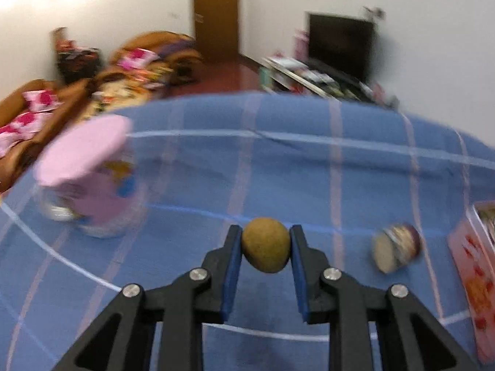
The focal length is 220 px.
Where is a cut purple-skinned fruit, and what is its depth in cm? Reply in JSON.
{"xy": [397, 248], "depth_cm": 14.1}
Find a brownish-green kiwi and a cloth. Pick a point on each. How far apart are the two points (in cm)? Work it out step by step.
Brownish-green kiwi: pixel (266, 245), depth ≈ 10.3 cm
Cloth: pixel (308, 163), depth ≈ 22.3 cm
Difference in the image plane ≈ 6.2 cm
Depth difference = 22.3 − 10.3 = 12.0 cm
Total distance = √(difference in the image plane² + depth difference²) = √(6.2² + 12.0²) = 13.5 cm
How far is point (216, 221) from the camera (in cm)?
19.1
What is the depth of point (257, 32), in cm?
306.1
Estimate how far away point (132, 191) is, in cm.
17.6
